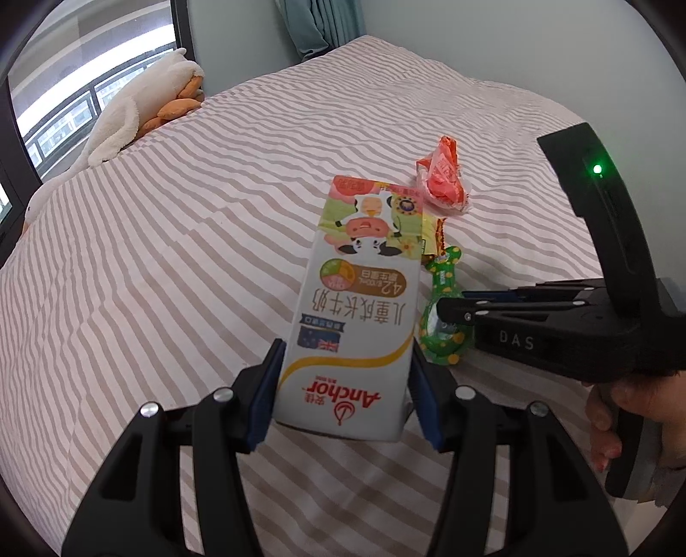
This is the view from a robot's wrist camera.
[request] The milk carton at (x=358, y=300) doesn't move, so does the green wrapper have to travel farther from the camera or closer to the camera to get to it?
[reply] Closer.
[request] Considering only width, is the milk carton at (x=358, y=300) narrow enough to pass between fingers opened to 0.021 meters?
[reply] Nope.
